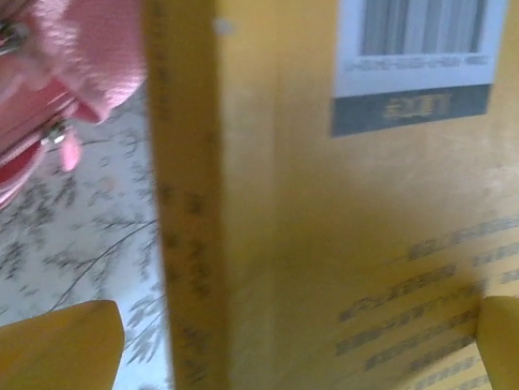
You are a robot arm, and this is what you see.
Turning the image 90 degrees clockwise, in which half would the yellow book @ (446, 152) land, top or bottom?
Bottom.
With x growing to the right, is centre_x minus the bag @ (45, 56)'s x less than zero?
No.
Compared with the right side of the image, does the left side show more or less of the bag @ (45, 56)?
More.
